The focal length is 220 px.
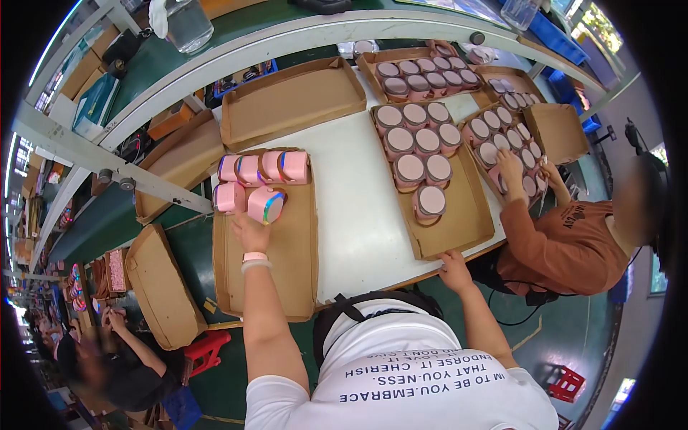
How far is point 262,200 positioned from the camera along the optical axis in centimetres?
56.6

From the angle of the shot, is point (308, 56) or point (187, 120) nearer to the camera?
point (187, 120)

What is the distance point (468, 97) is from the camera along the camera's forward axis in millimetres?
704

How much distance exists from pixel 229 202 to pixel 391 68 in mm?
728

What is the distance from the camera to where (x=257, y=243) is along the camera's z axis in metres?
0.478

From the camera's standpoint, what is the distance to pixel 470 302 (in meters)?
0.412

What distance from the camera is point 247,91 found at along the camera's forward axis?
0.740 meters

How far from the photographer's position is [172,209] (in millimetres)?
658

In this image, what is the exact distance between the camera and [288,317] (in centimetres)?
53.2

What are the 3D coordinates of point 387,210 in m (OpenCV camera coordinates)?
(0.154, -0.037, 0.661)

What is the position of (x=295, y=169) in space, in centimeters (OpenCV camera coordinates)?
(-11.6, -14.9, 60.3)

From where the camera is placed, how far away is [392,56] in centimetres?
72.7

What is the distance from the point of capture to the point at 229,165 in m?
0.607

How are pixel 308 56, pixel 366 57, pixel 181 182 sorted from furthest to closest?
pixel 308 56 > pixel 366 57 > pixel 181 182

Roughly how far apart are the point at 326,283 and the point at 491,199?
2.075ft

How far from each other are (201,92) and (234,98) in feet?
0.739

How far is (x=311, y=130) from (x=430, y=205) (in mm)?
440

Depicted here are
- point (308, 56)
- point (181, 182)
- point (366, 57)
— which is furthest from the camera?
point (308, 56)

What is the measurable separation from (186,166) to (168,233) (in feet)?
0.920

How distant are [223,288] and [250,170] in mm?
371

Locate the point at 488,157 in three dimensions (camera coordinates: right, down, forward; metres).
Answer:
(0.512, -0.220, 0.591)

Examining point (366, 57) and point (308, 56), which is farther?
point (308, 56)
